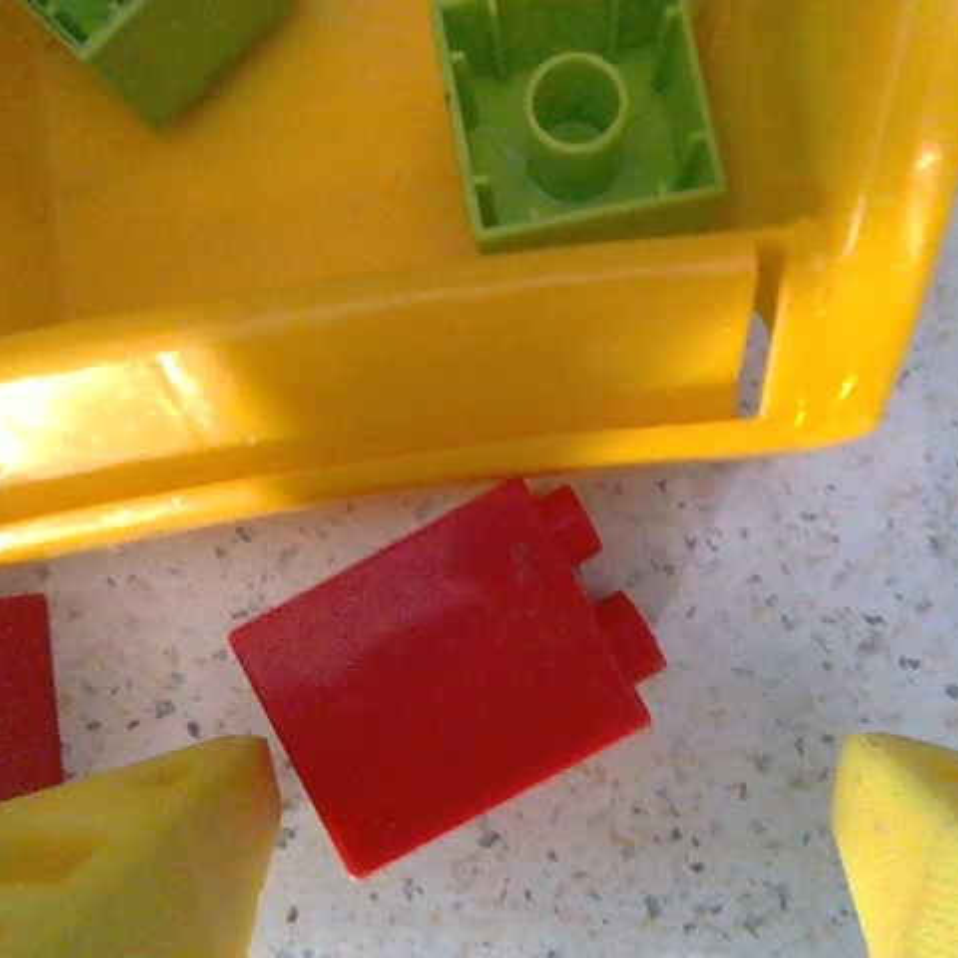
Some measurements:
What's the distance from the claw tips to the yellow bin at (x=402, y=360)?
approx 5.2 cm
